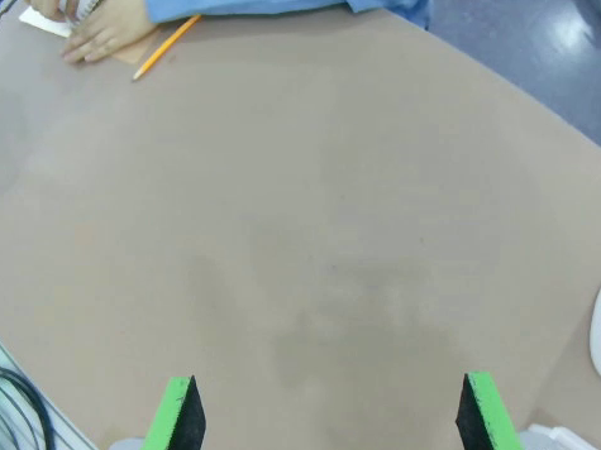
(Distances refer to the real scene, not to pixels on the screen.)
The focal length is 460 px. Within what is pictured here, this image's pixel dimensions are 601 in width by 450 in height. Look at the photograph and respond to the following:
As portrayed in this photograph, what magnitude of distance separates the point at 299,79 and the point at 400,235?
20.5cm

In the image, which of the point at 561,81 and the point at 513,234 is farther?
the point at 561,81

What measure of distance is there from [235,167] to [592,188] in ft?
1.263

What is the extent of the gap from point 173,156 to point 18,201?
0.229m

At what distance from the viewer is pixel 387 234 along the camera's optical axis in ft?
1.455

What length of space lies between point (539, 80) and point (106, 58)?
1.391 meters

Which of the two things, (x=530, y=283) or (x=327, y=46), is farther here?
(x=327, y=46)

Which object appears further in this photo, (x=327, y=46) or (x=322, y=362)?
(x=327, y=46)

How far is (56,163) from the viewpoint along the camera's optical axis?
1.693 ft

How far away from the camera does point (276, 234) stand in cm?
45.9

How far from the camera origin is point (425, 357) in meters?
0.415

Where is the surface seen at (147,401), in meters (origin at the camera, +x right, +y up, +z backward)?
(-0.165, -0.183, -0.443)

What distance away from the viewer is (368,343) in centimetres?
42.5

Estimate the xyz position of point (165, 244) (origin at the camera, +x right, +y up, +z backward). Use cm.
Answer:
(-14.4, -1.9, -47.3)

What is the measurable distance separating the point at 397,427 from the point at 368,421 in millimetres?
29

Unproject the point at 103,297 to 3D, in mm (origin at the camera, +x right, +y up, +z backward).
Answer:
(-219, -77, -472)

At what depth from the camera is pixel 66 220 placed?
0.498m

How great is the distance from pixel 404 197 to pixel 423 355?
6.17 inches

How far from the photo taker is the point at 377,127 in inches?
18.39

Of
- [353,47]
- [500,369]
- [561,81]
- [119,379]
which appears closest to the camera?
[500,369]

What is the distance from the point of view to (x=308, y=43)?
499 millimetres

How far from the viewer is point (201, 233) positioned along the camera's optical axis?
47.0 centimetres

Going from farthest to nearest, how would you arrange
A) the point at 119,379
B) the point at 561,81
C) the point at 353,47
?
the point at 561,81 → the point at 353,47 → the point at 119,379
